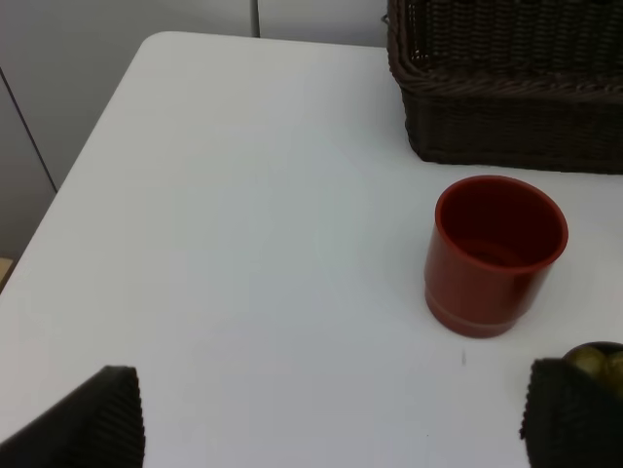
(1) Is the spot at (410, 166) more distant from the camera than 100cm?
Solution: no
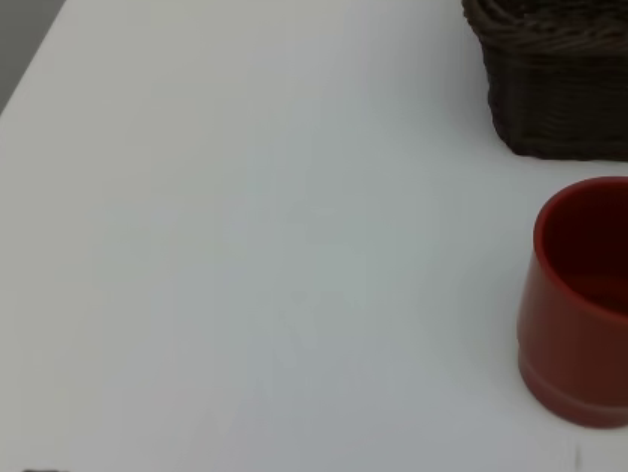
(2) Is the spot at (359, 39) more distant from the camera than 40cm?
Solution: yes
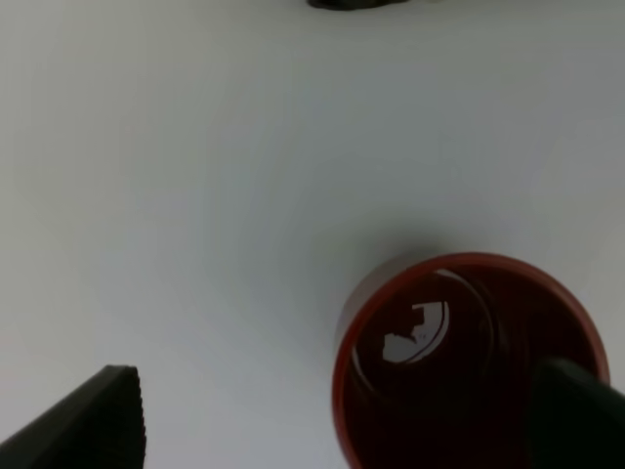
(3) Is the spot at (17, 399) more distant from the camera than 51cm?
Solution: no
